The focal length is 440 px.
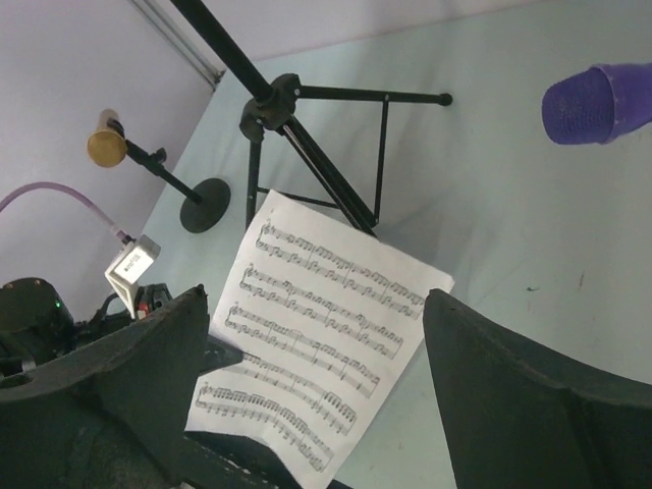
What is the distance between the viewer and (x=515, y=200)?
1.713 feet

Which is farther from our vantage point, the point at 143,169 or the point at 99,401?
the point at 143,169

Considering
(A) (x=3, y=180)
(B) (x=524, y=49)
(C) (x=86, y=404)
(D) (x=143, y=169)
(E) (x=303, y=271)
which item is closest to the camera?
(C) (x=86, y=404)

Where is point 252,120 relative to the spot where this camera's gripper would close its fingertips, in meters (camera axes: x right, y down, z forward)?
(-0.066, -0.133, 0.262)

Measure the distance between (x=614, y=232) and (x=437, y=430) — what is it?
0.273 metres

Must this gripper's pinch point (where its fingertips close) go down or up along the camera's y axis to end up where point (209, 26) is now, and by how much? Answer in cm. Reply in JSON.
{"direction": "up", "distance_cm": 19.0}

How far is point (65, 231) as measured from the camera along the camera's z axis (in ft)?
2.778

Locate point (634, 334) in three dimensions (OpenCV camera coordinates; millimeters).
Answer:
(283, 83, 404)

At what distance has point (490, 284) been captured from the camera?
491mm

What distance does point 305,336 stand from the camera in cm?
48.0

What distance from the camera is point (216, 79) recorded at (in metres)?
1.075

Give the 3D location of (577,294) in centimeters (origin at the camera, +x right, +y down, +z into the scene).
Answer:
(25.2, 5.1, 44.2)

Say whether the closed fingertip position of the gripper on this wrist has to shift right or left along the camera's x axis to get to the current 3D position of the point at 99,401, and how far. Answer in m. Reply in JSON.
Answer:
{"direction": "left", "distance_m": 0.035}

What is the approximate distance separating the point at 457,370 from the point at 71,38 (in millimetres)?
975

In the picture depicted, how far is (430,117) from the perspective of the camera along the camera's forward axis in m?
0.648

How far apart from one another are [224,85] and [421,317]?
0.780 metres

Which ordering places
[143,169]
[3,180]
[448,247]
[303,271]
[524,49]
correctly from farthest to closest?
[143,169]
[3,180]
[524,49]
[448,247]
[303,271]

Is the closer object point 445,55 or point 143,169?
point 445,55

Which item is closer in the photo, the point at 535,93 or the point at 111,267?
the point at 111,267

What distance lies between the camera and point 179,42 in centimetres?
99.2

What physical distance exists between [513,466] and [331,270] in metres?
0.370

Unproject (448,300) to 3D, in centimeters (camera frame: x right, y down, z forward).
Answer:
(3.5, 1.6, 12.7)

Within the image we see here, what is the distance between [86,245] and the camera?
0.881 m

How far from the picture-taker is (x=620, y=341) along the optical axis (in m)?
0.407

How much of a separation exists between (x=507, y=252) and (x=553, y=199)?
80 mm

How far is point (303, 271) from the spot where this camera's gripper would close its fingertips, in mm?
308

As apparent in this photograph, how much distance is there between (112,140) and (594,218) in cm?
58.4
